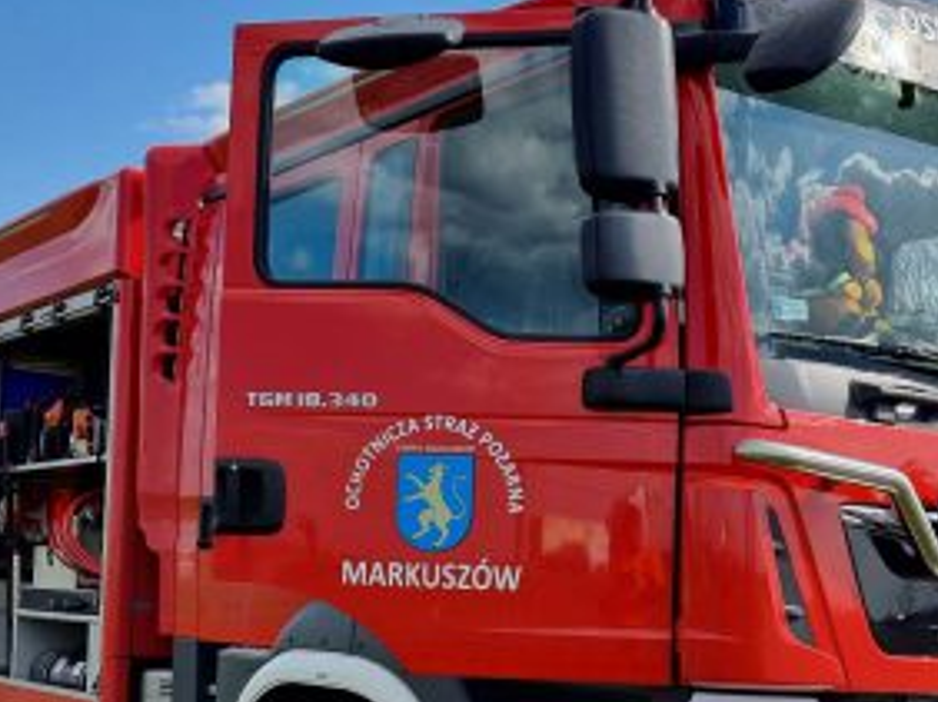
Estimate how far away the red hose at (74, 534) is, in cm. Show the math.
Opposite edges: (84, 491), (87, 578)
True span: about 35.4 cm
Span in the image = sqrt((87 - 84)^2 + (578 - 491)^2) = 87 px
Focal length: about 1600 px
Depth = focal length * true span / span in the image = 1600 * 35.4 / 87 = 651.0 cm
